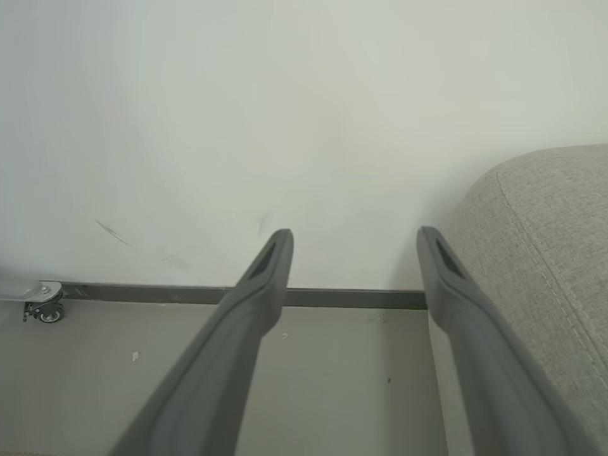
Operator: Please determine how far apart the pale wall at (313, 95) and point (101, 56) are.
A: 23.0 centimetres
B: 13.8 centimetres
Robot: A
Operator: What distance is the pale wall at (313, 95) from the camera at?
A: 32.9 centimetres
B: 20.5 centimetres
Robot: A
Operator: Find the distance between point (26, 333) and the camera.
A: 32.4 centimetres
B: 60.8 centimetres
C: 114.0 centimetres
D: 213.6 centimetres
Robot: B
Operator: nearer the camera? point (341, 205) or point (572, 274)
A: point (341, 205)
B: point (572, 274)
Robot: B
Operator: Camera-to-point (356, 135) range?
A: 11.2 centimetres
B: 34.7 centimetres
C: 19.7 centimetres
D: 61.2 centimetres
Robot: B
Operator: In terms of distance from the camera, does point (156, 439) exceed point (101, 56)?
A: No
B: Yes
Robot: A
Operator: How far are point (84, 21) and point (356, 135) from each other?
A: 14.6 centimetres
B: 30.1 centimetres
Robot: B
Operator: What's the as-the-crow-flies distance from point (156, 439) to point (572, 274)?
A: 19.5 centimetres
B: 11.8 centimetres
Robot: A
